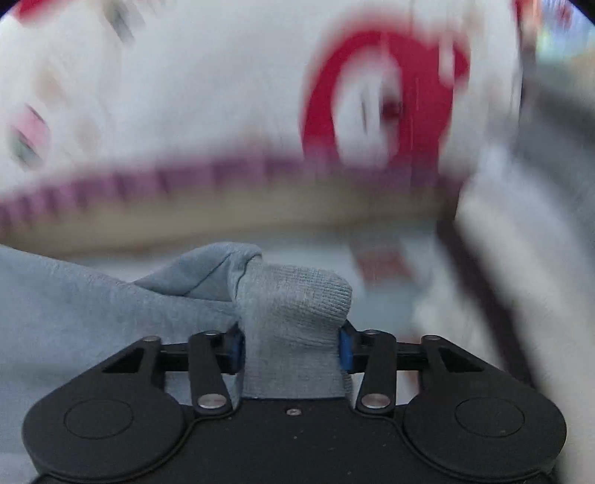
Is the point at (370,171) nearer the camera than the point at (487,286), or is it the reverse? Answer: The point at (487,286).
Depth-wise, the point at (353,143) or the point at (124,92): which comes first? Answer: The point at (124,92).
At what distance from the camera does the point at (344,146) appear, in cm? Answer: 28.9 centimetres.
